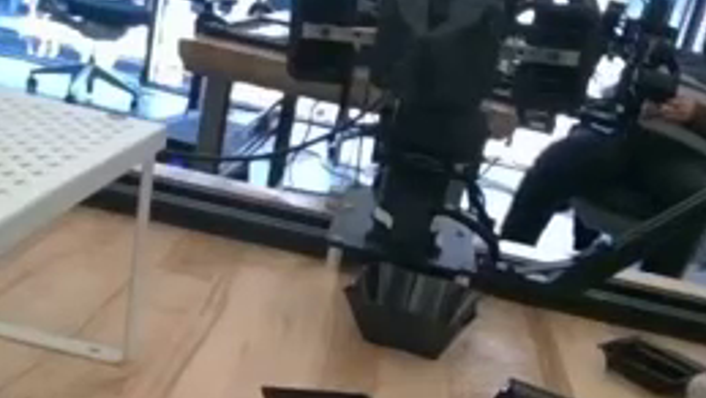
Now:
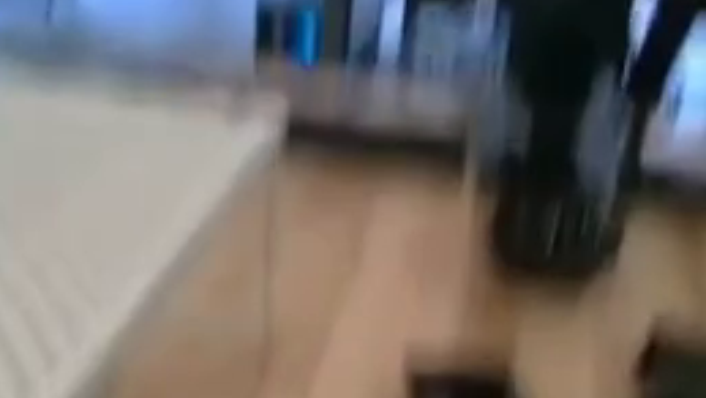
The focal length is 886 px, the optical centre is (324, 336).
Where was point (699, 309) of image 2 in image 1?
[546, 378]
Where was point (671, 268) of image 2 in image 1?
[520, 346]
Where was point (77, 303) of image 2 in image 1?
out of view
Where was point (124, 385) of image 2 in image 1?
out of view
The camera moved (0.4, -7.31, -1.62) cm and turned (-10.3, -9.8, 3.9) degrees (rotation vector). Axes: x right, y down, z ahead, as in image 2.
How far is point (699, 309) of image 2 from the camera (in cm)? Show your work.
Match in image 1: (546, 378)
Lens distortion: small
Without the rotation = (546, 378) rotated by (10.3, 9.8, -3.9) degrees = (716, 194)
Shift in y = 194 - 309 = -115 px
Pixels from centre = 194 - 336 = -142 px
Depth = (focal length · move down - pixels from centre · move ahead) / shift = (886 · (-7.31) - (-142) · (-1.62)) / (-115) = (-6476.66 - 230.04) / (-115) = -6706.7 / (-115) = 58.3 cm
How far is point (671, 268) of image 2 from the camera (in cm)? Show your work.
Match in image 1: (520, 346)
Lens distortion: small
Without the rotation = (520, 346) rotated by (10.3, 9.8, -3.9) degrees = (686, 161)
Shift in y = 161 - 268 = -107 px
Pixels from centre = 161 - 336 = -175 px
Depth = (focal length · move down - pixels from centre · move ahead) / shift = (886 · (-7.31) - (-175) · (-1.62)) / (-107) = (-6476.66 - 283.5) / (-107) = -6760.16 / (-107) = 63.2 cm
